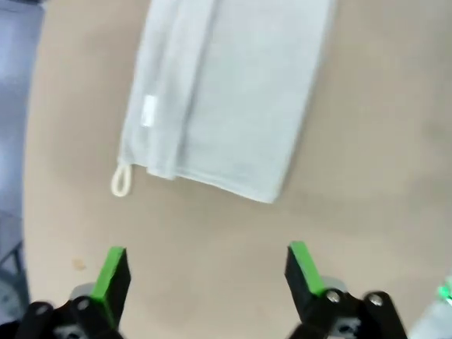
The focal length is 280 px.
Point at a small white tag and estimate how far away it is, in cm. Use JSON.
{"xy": [150, 100], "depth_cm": 27.3}
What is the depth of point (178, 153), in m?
0.283
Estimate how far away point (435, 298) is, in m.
0.277
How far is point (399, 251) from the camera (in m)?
0.271
